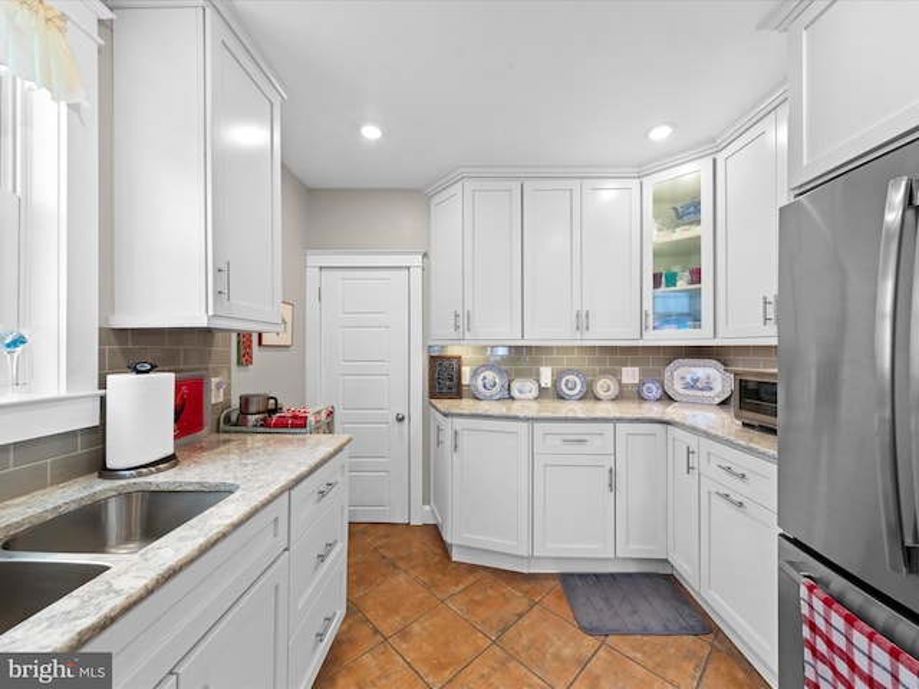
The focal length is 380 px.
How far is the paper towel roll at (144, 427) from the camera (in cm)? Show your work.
Edges: (138, 373), (138, 468)
Real span ≈ 30.7 cm
Span in the image = 468 − 373 = 95 px
Distance = focal length × real span ÷ span in the image = 380 × 30.7 ÷ 95 = 122.8 cm
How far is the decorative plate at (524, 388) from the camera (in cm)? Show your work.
Edges: (509, 388), (539, 388)
Real span ≈ 22.3 cm
Span in the image = 539 − 509 = 30 px
Distance = focal length × real span ÷ span in the image = 380 × 22.3 ÷ 30 = 282.5 cm
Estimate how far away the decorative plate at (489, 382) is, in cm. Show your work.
Edges: (469, 382), (508, 382)
Real span ≈ 29.4 cm
Span in the image = 508 − 469 = 39 px
Distance = focal length × real span ÷ span in the image = 380 × 29.4 ÷ 39 = 286.5 cm
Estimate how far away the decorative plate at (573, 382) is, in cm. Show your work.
Edges: (555, 384), (587, 384)
Real span ≈ 24.3 cm
Span in the image = 587 − 555 = 32 px
Distance = focal length × real span ÷ span in the image = 380 × 24.3 ÷ 32 = 288.6 cm
